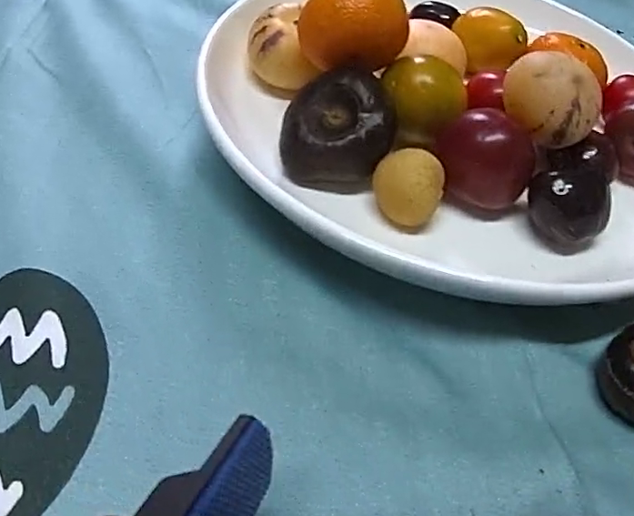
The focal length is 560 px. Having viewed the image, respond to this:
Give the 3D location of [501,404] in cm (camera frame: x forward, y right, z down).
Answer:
(16.6, 5.7, 4.7)

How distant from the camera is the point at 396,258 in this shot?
160mm

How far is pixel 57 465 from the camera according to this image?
144 millimetres

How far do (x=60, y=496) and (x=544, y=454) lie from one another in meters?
0.146

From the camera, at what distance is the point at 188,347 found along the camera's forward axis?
6.87 inches

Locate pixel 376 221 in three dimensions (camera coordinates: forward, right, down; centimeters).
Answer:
(20.6, 2.2, -1.3)

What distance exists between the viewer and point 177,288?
189 millimetres

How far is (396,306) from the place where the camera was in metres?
0.189

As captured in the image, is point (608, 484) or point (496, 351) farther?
point (496, 351)

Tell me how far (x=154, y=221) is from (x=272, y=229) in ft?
0.152

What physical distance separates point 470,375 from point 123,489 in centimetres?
11.3

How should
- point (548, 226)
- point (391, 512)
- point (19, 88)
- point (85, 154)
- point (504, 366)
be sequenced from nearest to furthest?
1. point (391, 512)
2. point (504, 366)
3. point (548, 226)
4. point (85, 154)
5. point (19, 88)

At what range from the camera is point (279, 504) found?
143 mm

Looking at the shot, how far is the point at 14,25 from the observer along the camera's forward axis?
0.309m

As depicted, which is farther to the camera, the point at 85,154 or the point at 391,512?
the point at 85,154

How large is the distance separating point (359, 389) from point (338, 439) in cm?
1.8

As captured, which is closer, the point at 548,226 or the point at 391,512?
the point at 391,512

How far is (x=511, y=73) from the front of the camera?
0.674 ft

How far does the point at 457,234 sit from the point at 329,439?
94 mm

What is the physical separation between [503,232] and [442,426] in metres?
0.086

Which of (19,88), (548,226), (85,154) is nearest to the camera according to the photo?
(548,226)

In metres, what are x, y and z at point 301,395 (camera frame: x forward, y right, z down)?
(0.166, -0.006, 0.041)

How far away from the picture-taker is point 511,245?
205 mm
